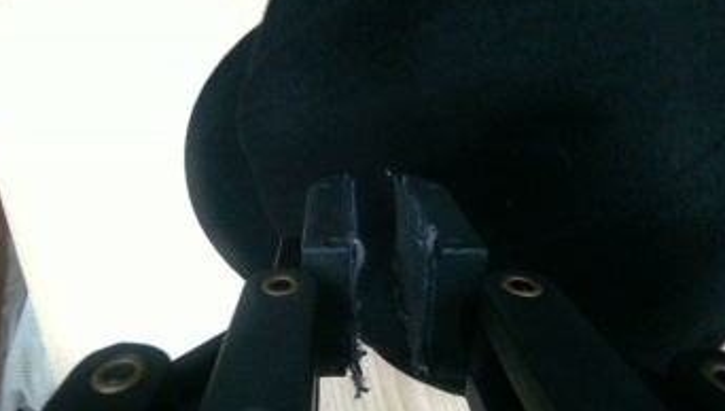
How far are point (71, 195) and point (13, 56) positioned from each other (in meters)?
0.110

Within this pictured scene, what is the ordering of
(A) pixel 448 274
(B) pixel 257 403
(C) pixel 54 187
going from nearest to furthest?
(B) pixel 257 403
(A) pixel 448 274
(C) pixel 54 187

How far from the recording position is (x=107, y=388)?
5.5 cm

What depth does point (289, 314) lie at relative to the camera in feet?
0.223

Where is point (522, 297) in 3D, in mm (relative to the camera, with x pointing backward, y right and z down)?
(-73, 24, 14)

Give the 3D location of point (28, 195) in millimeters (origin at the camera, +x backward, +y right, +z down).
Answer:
(-313, -241, -7)

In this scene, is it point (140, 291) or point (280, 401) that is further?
point (140, 291)

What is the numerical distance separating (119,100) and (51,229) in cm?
10.6

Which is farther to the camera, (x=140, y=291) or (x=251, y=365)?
(x=140, y=291)

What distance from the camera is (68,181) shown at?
1.037 ft

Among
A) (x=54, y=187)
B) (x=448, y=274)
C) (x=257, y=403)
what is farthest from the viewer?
(x=54, y=187)

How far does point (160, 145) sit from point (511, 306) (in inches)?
12.18

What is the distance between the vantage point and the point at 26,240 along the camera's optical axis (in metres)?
0.314

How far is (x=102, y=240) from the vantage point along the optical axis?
12.58 inches

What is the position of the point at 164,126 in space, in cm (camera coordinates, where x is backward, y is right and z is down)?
(-32.3, -14.4, -5.8)

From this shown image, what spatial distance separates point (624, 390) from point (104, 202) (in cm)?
34.2

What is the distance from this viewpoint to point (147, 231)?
1.061 ft

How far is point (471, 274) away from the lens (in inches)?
3.15

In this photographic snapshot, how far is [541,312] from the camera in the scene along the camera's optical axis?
0.070 m

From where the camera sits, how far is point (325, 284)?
82mm

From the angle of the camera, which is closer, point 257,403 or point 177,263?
point 257,403

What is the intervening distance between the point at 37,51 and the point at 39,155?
0.076m
